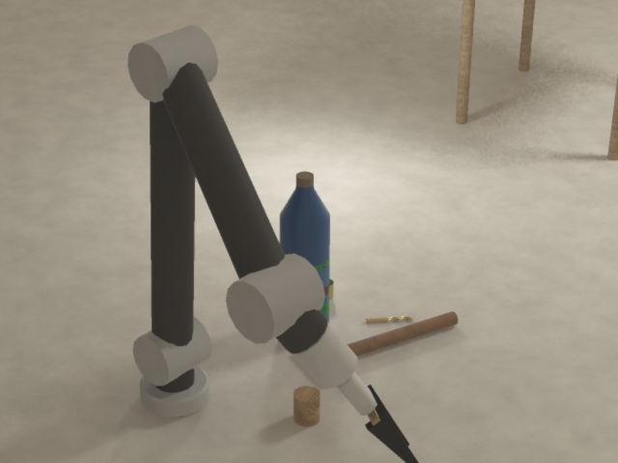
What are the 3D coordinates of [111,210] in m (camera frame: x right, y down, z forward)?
(-0.415, -0.044, 2.816)

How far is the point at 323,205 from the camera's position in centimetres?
229.5

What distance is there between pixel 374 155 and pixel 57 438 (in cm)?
117.1

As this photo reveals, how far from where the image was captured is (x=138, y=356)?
7.161 feet

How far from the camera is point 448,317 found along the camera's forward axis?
7.925 feet

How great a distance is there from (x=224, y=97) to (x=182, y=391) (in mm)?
1280

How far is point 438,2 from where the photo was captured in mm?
3947

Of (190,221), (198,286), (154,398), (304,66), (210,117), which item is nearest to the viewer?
(210,117)

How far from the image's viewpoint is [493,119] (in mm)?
3225

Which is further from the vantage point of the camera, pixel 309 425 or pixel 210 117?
pixel 309 425

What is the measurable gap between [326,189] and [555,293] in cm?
60.3

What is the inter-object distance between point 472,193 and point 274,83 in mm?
746

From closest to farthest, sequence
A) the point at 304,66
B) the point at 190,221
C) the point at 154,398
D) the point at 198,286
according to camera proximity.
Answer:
1. the point at 190,221
2. the point at 154,398
3. the point at 198,286
4. the point at 304,66

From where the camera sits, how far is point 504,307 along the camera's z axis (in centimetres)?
249.0

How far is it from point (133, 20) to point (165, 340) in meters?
1.85

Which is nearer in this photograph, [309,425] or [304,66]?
[309,425]

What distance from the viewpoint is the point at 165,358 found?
2.13 m

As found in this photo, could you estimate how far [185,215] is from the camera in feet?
6.65

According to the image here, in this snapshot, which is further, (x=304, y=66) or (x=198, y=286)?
(x=304, y=66)

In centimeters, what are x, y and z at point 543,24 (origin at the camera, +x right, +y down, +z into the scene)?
(66.1, -58.5, 378.7)

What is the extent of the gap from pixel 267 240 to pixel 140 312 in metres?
0.78

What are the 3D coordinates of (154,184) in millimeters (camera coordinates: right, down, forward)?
(-230, -70, 2003)

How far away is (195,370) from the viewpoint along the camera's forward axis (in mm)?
2249
